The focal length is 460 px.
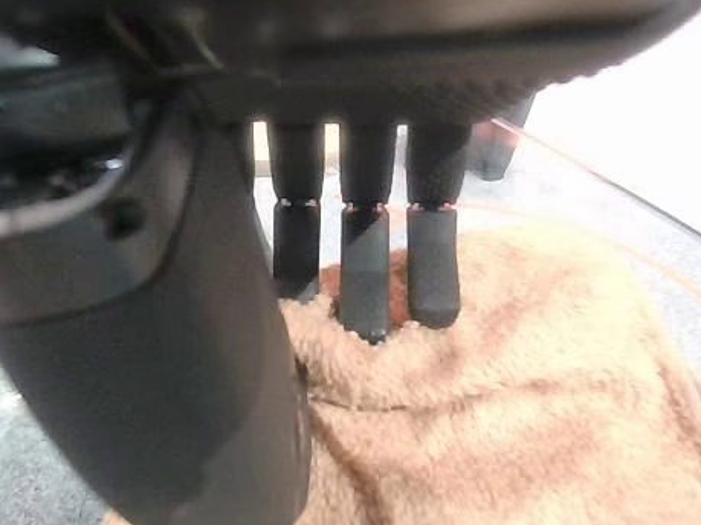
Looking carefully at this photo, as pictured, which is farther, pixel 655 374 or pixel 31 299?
pixel 655 374

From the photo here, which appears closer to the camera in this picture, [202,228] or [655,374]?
[202,228]

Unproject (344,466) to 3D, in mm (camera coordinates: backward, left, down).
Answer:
(-116, 1, 50)

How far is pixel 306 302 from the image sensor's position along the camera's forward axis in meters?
0.129

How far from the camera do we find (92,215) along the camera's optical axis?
4.4 centimetres

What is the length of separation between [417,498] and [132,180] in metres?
0.099

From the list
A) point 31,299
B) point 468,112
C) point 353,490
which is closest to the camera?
point 31,299

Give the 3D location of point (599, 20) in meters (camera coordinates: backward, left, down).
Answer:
(-0.051, -0.028, -0.027)

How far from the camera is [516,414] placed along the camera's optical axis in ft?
0.402

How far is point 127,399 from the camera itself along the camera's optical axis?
54 mm

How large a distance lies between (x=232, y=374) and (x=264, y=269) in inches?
0.61

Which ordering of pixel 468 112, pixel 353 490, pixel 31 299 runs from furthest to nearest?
1. pixel 353 490
2. pixel 468 112
3. pixel 31 299

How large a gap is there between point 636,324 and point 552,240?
34 mm

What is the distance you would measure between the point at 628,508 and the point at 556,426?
23 mm

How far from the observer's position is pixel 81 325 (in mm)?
49

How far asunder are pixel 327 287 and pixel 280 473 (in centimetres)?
6.6

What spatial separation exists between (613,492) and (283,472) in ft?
0.292

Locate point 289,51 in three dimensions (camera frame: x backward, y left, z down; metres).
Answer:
(-0.050, 0.007, -0.024)

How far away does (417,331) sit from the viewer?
0.421 feet

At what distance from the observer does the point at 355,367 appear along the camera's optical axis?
12.0 cm

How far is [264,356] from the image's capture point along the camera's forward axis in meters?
0.067

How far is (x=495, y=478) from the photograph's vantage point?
0.115 m
